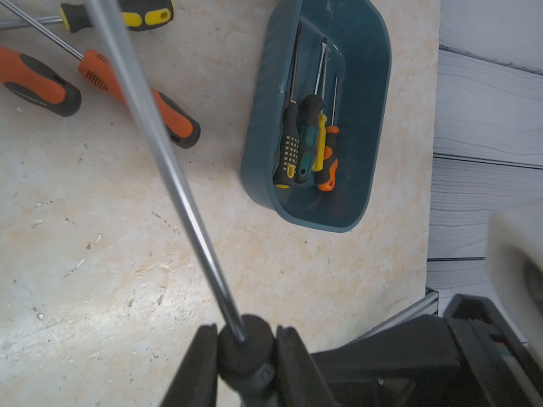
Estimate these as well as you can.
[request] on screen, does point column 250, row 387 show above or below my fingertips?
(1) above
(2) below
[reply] (2) below
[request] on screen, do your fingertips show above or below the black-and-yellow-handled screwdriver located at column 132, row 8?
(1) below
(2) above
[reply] (1) below
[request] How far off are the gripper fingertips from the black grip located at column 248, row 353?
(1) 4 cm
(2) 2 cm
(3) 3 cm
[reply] (2) 2 cm
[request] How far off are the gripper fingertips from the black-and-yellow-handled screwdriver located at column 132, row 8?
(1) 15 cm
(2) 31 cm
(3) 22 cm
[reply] (3) 22 cm
